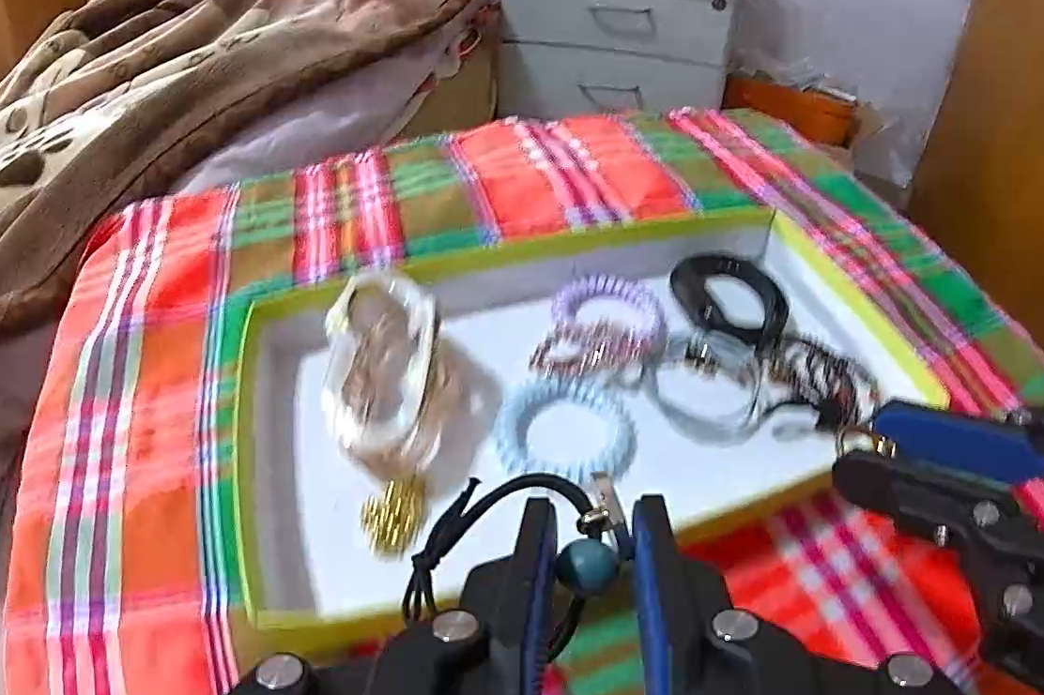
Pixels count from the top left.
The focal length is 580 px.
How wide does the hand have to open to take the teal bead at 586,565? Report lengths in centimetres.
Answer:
Roughly 1.2 centimetres.
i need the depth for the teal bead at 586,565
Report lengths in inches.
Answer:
Roughly 4.4 inches.
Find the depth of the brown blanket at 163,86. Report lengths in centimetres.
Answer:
Roughly 41.1 centimetres.
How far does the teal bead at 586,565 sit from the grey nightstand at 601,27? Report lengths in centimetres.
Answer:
Roughly 92.4 centimetres.
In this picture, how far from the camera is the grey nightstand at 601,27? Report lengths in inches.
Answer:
Roughly 32.4 inches.
